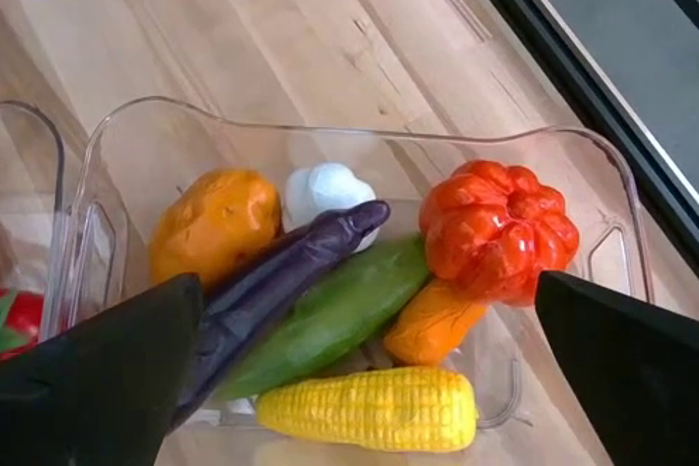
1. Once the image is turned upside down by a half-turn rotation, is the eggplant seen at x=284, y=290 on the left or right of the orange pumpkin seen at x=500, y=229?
right
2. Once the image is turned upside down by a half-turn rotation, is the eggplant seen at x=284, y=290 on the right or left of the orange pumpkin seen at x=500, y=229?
right
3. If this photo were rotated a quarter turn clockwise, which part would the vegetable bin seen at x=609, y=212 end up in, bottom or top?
bottom
